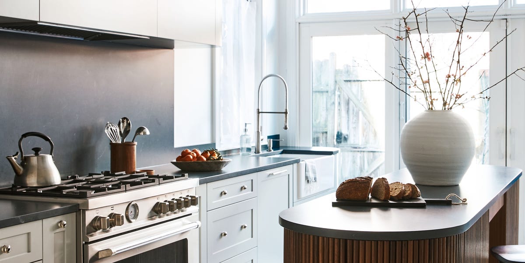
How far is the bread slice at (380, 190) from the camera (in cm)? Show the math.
Edge pixels: (382, 177), (382, 201)
Real span ≈ 9.3 cm
Apparent span = 201 − 177 = 24 px
Focal length ≈ 540 px
Depth = focal length × real span ÷ apparent span = 540 × 9.3 ÷ 24 = 209.2 cm
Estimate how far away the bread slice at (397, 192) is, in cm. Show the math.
Edge pixels: (396, 181), (396, 200)
Real span ≈ 7.4 cm
Apparent span = 200 − 181 = 19 px
Depth = focal length × real span ÷ apparent span = 540 × 7.4 ÷ 19 = 210.3 cm
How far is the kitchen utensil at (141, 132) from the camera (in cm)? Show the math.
Edge pixels: (131, 141), (149, 132)
Real span ≈ 11.2 cm
Apparent span = √((149 − 131)² + (141 − 132)²) = 20 px
Depth = focal length × real span ÷ apparent span = 540 × 11.2 ÷ 20 = 302.4 cm
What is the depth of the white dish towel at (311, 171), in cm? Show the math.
Edge pixels: (310, 160), (311, 183)
Real span ≈ 18.0 cm
Apparent span = √((311 − 310)² + (183 − 160)²) = 23 px
Depth = focal length × real span ÷ apparent span = 540 × 18.0 ÷ 23 = 422.6 cm
